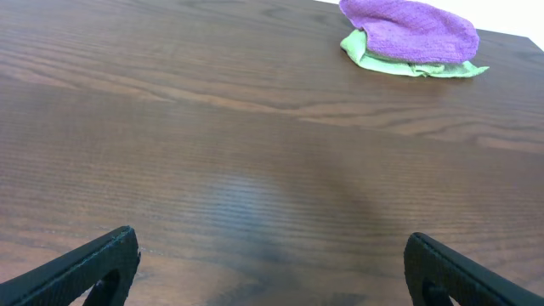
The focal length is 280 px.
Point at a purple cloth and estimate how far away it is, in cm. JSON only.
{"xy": [420, 34], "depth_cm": 40.8}
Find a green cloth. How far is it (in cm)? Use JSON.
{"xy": [372, 62], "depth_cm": 40.1}
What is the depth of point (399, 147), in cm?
30.8
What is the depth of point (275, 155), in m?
0.276
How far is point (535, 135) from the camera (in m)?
0.355
